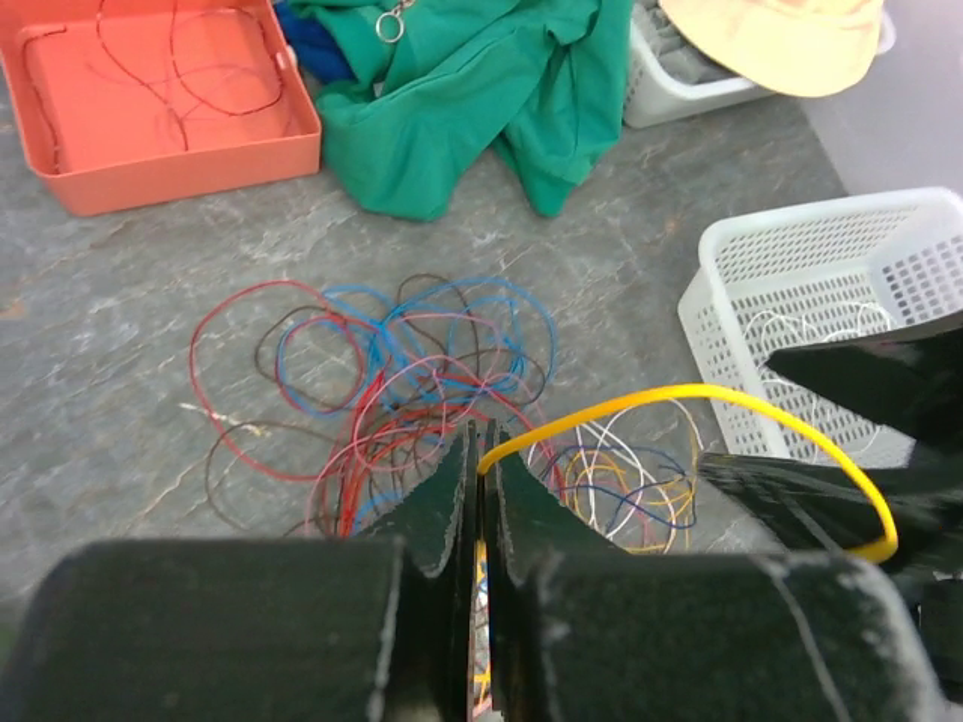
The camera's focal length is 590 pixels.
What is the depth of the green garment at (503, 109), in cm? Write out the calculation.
Actual span ≈ 26.3 cm
Endpoints: (318, 109), (620, 109)
Apparent span = 620 - 318 = 302 px
Depth = focal length * actual span / apparent span = 590 * 26.3 / 302 = 51.4 cm
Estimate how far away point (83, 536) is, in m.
0.395
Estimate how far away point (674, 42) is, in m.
0.584
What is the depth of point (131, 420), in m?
0.423
